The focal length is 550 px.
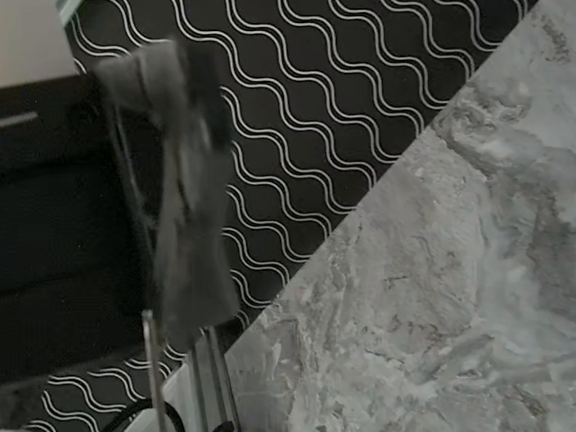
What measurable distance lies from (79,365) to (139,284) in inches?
0.87

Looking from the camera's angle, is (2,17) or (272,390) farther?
(272,390)

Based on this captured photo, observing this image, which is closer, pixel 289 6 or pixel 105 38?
pixel 105 38

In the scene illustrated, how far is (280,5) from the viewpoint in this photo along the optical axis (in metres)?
0.61

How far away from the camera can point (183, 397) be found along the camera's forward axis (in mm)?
701

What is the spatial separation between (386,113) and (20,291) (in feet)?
2.04

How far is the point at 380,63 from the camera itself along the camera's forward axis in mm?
675

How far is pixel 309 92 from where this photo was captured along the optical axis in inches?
26.07

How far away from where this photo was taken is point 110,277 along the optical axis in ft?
0.42

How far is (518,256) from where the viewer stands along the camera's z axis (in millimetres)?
463

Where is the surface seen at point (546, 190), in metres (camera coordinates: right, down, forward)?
(0.194, -0.020, 0.478)

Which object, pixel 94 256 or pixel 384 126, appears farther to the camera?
pixel 384 126

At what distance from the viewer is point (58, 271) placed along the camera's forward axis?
0.405 ft

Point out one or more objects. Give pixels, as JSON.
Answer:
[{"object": "thin silver key", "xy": [152, 371]}]

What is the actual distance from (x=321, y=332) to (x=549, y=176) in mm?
241

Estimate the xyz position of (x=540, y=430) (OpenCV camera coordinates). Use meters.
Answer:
(0.148, 0.122, 0.380)

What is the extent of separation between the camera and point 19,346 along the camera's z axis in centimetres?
11.5
